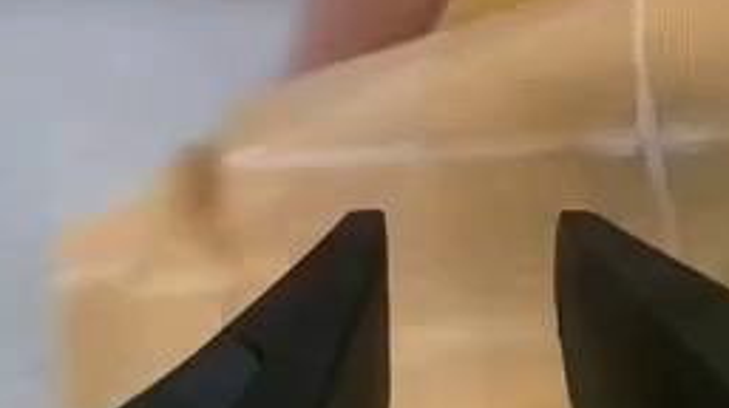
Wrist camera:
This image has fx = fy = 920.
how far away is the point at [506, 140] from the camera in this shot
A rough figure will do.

around 5 in

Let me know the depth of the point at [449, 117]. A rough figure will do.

around 5 in

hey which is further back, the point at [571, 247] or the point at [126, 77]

the point at [126, 77]

